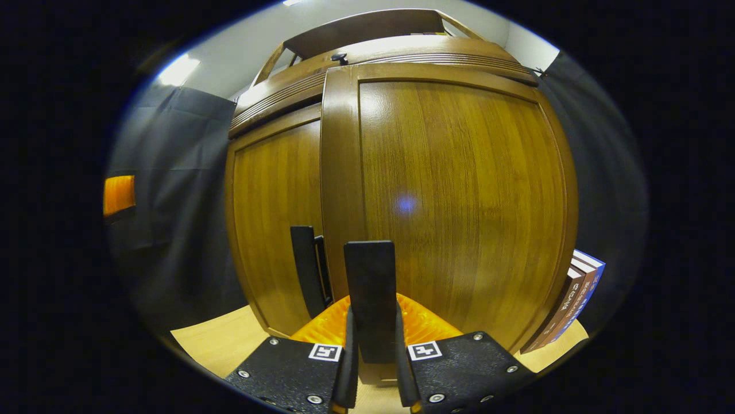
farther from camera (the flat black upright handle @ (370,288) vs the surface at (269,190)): The surface at (269,190).
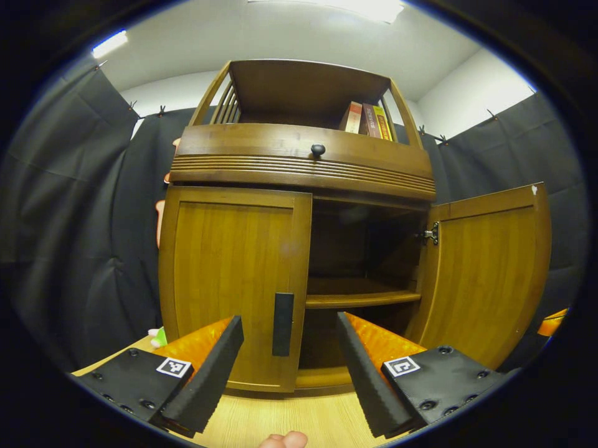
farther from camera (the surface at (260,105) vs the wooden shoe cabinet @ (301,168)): The surface at (260,105).
